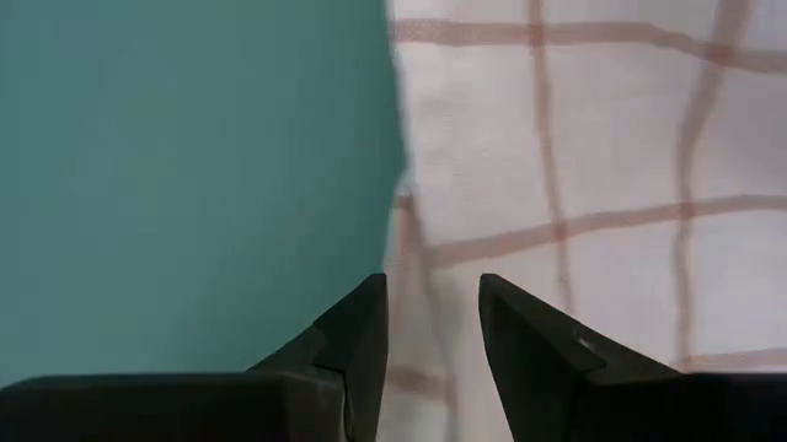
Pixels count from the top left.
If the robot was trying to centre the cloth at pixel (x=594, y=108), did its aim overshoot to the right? no
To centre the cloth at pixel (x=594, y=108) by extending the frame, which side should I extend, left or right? right
